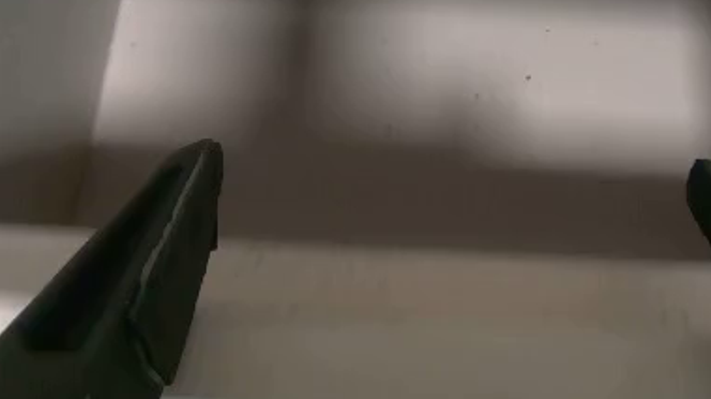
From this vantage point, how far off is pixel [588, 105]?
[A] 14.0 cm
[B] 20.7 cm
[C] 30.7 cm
[C] 30.7 cm
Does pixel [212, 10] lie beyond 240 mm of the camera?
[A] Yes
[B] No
[A] Yes
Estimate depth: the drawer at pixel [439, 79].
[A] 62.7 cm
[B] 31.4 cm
[B] 31.4 cm
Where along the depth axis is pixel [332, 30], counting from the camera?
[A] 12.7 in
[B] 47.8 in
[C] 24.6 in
[A] 12.7 in
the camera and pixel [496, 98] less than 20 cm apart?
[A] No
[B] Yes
[A] No
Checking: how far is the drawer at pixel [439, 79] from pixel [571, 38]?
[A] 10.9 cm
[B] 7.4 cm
[B] 7.4 cm
